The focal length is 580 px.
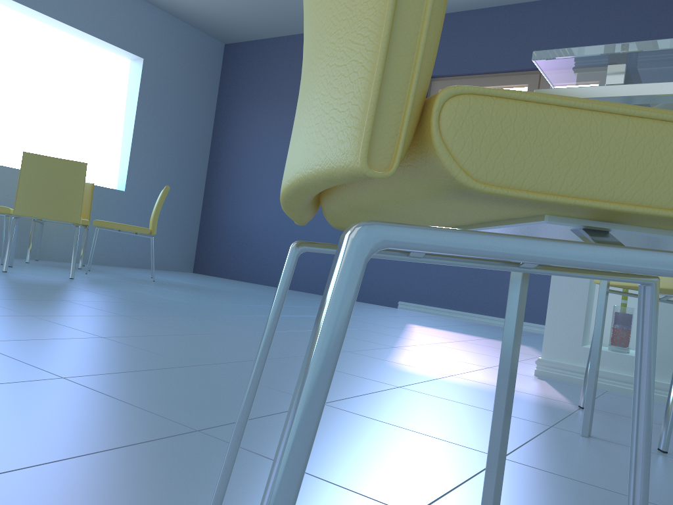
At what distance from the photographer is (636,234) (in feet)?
0.87

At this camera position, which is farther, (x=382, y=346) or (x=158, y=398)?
(x=382, y=346)

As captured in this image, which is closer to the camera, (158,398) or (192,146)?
(158,398)

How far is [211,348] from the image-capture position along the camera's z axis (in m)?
1.72

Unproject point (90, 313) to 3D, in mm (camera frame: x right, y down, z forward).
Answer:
(-898, 222, 2127)

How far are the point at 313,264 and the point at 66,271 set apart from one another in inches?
84.3

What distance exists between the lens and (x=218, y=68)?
628cm

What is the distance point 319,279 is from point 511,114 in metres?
5.14

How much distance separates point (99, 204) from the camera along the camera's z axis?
5.27 m

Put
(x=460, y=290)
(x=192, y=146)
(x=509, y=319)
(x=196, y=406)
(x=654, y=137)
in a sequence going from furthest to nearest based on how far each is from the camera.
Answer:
1. (x=192, y=146)
2. (x=460, y=290)
3. (x=196, y=406)
4. (x=509, y=319)
5. (x=654, y=137)

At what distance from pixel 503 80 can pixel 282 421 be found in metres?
4.15

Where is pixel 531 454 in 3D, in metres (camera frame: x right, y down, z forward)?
(0.36, 0.37, 1.07)

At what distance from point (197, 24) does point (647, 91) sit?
585 centimetres

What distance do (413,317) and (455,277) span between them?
26.7 inches

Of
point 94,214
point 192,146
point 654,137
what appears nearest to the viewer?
point 654,137

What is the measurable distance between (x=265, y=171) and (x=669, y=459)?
5017 mm

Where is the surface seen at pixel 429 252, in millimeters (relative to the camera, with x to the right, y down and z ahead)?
(35, 0, 220)

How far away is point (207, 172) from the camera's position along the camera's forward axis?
6.29 m

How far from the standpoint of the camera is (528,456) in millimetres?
1054

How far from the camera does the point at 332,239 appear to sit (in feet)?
17.4

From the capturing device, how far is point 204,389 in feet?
4.00

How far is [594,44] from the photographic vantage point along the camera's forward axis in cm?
419

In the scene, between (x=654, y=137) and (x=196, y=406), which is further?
(x=196, y=406)
